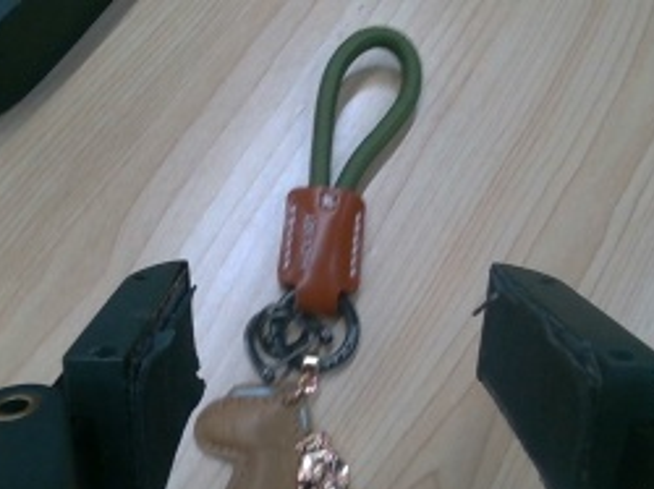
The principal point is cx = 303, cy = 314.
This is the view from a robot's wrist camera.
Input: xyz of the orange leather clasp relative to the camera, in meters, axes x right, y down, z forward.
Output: [0.007, -0.032, 0.177]
